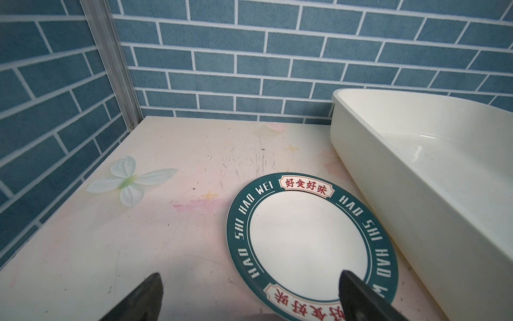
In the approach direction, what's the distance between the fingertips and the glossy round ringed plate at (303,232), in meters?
0.103 meters
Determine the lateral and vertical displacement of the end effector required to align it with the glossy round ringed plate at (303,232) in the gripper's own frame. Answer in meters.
0.067 meters to the right, then 0.067 meters down
